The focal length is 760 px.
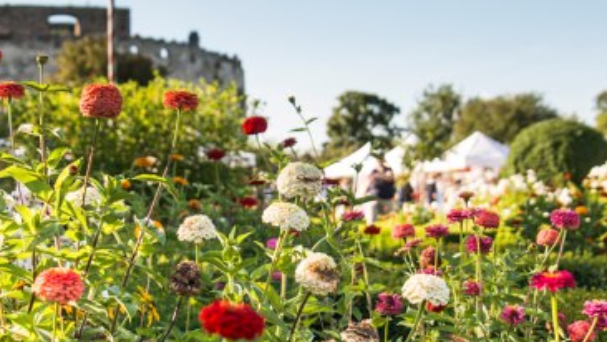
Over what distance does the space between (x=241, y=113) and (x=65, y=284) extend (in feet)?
26.0

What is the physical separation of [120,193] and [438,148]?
33.9 m

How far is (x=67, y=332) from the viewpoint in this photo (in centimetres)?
191

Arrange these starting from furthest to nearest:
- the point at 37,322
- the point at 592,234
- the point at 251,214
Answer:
the point at 592,234, the point at 251,214, the point at 37,322

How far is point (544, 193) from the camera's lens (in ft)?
26.2

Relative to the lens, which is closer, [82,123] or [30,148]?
[30,148]

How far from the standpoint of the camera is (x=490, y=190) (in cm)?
907

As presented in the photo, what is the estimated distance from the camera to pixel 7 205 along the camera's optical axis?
249cm

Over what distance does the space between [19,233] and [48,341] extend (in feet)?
1.29

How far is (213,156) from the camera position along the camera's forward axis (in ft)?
14.4

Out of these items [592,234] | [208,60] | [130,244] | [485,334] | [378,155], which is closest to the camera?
[130,244]

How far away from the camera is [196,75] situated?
49027mm

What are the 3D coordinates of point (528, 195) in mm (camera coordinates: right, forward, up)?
(2230, 7765, -238)

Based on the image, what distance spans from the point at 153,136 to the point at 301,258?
6356mm

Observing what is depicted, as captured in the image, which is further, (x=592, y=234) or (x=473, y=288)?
(x=592, y=234)

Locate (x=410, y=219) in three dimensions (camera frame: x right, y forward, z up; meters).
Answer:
(0.98, 7.13, -0.45)

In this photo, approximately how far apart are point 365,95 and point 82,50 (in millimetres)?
28102

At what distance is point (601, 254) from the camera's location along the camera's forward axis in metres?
7.90

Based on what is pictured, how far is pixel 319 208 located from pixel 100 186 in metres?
2.39

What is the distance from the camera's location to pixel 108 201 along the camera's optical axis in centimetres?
198

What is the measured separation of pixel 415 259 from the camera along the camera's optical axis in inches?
253

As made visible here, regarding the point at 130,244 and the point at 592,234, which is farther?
the point at 592,234

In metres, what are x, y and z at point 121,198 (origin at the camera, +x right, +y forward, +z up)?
(-0.52, 2.13, -0.08)
